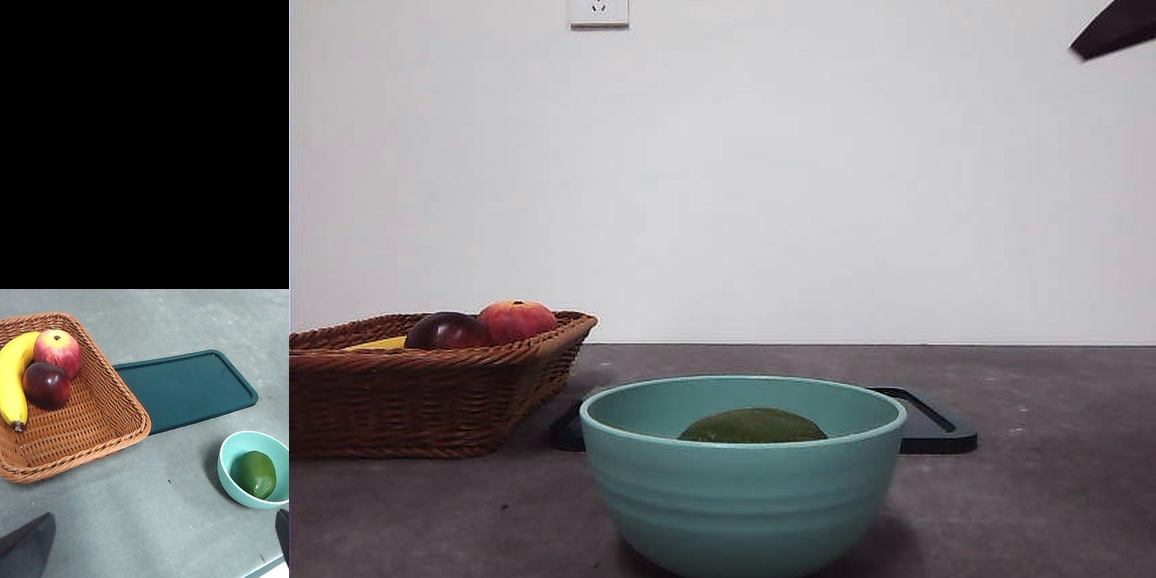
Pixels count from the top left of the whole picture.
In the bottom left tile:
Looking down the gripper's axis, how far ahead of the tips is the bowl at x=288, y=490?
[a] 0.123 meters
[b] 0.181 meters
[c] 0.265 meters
c

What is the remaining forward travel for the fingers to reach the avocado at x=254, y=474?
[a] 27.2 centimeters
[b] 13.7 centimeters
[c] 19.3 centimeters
a

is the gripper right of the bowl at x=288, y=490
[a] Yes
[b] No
b

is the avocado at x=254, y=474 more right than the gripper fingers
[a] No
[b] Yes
b

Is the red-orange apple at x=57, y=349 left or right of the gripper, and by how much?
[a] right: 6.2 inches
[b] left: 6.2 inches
b

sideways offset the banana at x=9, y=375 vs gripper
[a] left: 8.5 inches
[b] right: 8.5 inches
a

